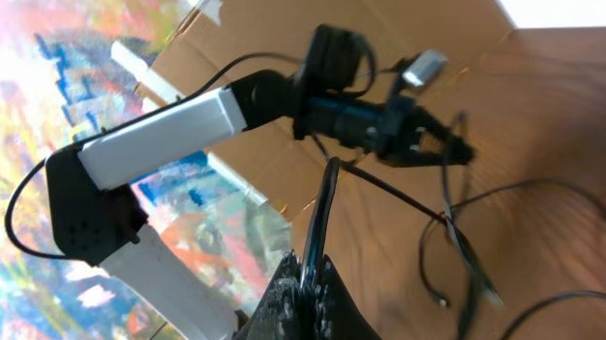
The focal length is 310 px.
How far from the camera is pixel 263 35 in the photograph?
79.8 centimetres

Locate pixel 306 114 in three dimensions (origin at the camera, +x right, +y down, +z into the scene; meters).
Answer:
(0.004, -0.068, 0.384)

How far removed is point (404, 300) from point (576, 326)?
0.672 feet

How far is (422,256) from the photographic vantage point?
500mm

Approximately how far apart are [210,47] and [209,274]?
0.779 m

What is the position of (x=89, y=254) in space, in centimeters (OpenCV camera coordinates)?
(-22.7, 9.0, 32.8)

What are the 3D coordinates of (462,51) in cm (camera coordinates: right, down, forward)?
(41.1, -30.5, 80.2)

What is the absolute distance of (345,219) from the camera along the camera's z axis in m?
0.764

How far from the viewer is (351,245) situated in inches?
26.32

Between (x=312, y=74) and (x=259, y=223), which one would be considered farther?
(x=259, y=223)

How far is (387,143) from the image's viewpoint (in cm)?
34.2

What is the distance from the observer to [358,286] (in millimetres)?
565

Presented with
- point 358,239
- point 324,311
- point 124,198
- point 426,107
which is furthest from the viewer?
point 426,107

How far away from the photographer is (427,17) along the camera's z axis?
0.772 m

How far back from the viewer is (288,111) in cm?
35.7

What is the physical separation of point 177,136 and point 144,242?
146 millimetres

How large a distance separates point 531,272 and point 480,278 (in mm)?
58

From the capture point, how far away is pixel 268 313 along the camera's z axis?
0.216 ft

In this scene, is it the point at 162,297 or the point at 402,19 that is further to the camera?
the point at 402,19

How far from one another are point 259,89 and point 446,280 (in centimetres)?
36.2

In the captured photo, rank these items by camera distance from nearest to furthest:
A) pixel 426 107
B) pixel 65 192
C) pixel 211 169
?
pixel 65 192 < pixel 426 107 < pixel 211 169

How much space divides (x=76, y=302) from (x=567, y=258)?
1.525 m
